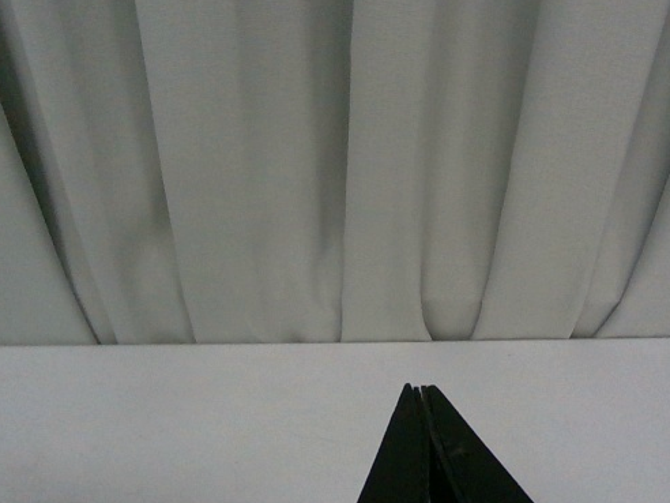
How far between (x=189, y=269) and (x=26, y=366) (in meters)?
0.199

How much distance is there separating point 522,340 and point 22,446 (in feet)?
1.493

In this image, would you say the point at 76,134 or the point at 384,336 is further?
the point at 384,336

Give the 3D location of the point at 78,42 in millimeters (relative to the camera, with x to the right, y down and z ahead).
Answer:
(-175, -142, 381)

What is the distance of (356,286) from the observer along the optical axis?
0.484 meters

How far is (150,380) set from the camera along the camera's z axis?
19.65 inches

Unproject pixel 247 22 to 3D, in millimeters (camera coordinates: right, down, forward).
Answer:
(-58, -150, 364)

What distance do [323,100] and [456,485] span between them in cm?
36.1

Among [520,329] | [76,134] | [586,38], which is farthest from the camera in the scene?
[520,329]

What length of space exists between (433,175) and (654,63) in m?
0.172

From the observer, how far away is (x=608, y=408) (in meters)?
0.449

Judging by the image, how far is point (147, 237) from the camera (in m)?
0.477

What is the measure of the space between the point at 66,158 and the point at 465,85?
303 millimetres

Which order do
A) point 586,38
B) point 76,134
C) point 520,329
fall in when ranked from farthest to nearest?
point 520,329
point 76,134
point 586,38

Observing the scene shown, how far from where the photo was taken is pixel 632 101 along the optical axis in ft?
1.212

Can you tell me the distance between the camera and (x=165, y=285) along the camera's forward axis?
50.5 cm

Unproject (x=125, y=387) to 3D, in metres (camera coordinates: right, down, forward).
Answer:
(-0.190, 0.124, 0.493)

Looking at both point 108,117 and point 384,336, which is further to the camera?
point 384,336

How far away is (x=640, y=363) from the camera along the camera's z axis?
0.496 m

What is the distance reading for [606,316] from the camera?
0.515 meters

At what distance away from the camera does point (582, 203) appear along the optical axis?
416 millimetres

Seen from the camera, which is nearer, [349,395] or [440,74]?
[440,74]

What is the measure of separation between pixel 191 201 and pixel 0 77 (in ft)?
0.552
